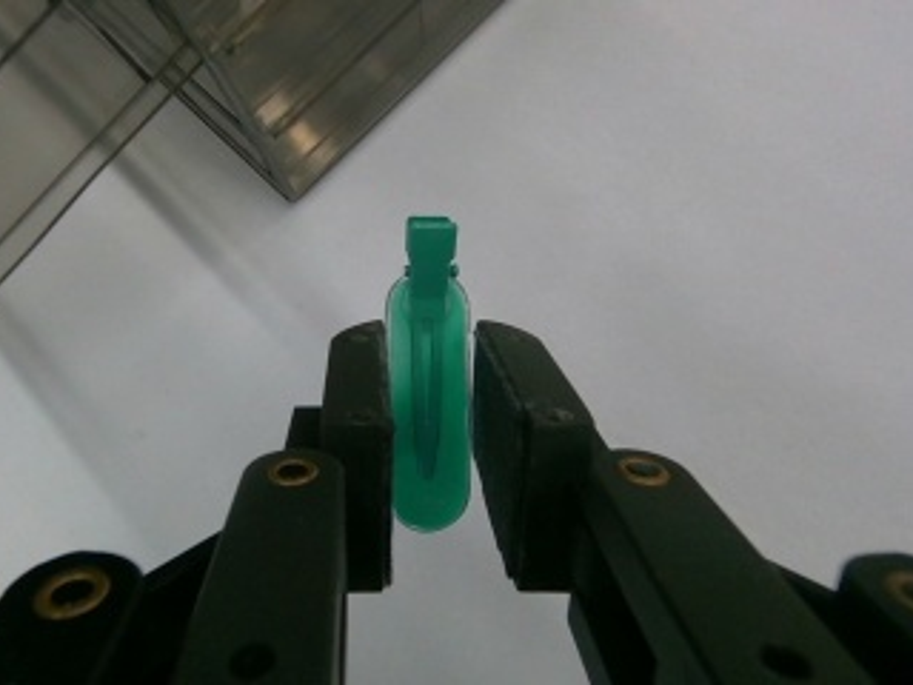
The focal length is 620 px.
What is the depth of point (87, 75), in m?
0.116
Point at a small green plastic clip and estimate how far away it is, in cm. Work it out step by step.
Position in the image: (432, 389)
Edges: (425, 217), (432, 531)
Size in pixels = √((432 - 425)² + (531 - 217)²) = 314 px
Physical size ≈ 4.7 cm
Depth = focal length · physical size / size in pixels = 620 · 4.7 / 314 = 9.3 cm
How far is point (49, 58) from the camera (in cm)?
10.9
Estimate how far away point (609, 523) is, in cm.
6.6
